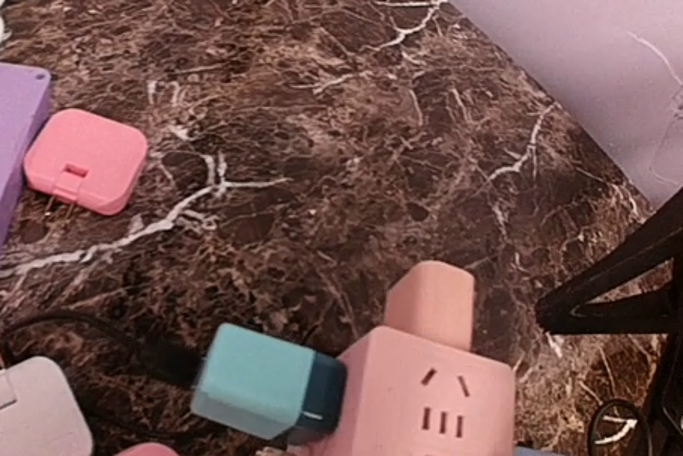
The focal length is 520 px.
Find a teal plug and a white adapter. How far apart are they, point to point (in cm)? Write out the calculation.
Teal plug: pixel (267, 387), depth ≈ 15.6 cm
White adapter: pixel (15, 429), depth ≈ 18.6 cm
Difference across the image ≈ 12.3 cm
Depth difference = 18.6 - 15.6 = 3.0 cm
Distance = sqrt(difference across the image^2 + depth difference^2) = sqrt(12.3^2 + 3.0^2) = 12.7 cm
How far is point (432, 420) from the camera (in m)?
0.156
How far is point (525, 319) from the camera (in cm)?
35.1
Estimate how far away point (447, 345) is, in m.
0.172
